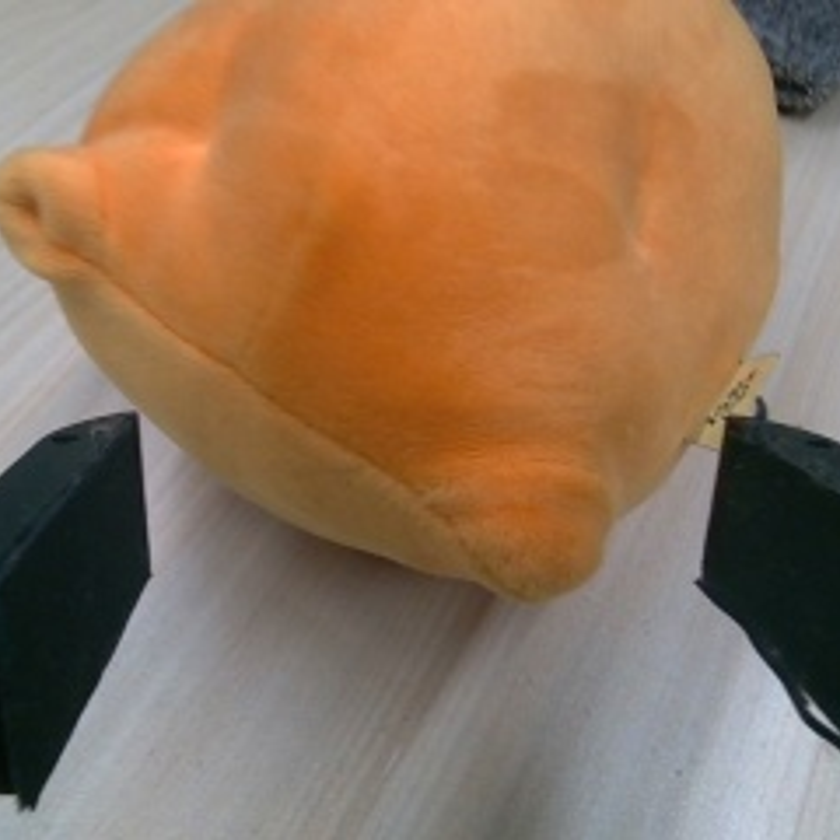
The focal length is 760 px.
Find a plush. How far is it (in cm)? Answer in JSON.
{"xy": [442, 264], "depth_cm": 10.3}
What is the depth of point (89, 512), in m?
0.084
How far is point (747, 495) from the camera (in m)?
0.089
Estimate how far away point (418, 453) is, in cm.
10.7
